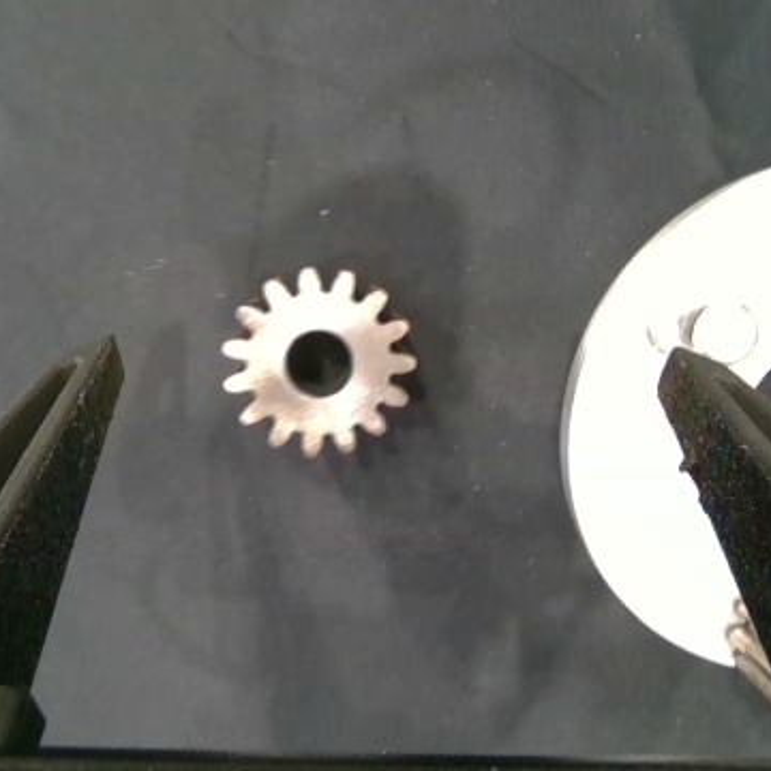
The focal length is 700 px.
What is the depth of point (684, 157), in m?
0.172
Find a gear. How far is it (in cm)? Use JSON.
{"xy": [322, 363], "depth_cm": 17.6}
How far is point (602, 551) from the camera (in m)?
0.185
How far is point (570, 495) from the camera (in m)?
0.183
